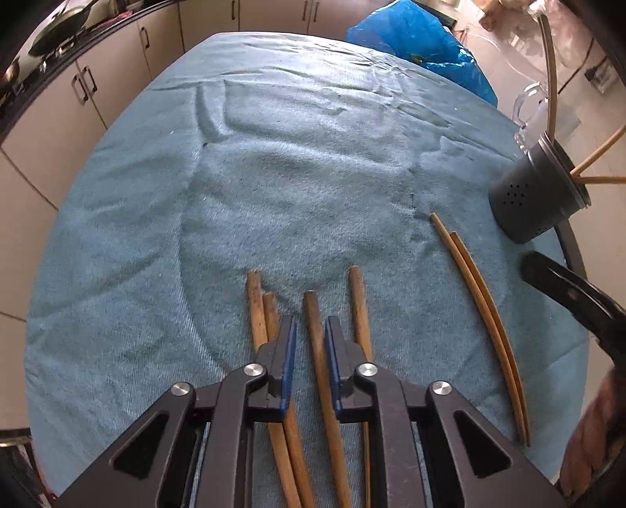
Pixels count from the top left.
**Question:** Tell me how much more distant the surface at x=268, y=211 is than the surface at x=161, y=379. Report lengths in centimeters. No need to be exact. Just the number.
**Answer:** 5

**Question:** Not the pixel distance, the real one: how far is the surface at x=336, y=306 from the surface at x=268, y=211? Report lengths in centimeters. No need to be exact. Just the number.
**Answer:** 7

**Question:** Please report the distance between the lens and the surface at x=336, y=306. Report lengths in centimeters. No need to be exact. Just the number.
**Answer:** 14

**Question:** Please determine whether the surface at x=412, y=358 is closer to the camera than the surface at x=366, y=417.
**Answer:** Nope

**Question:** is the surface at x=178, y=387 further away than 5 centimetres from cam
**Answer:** Yep

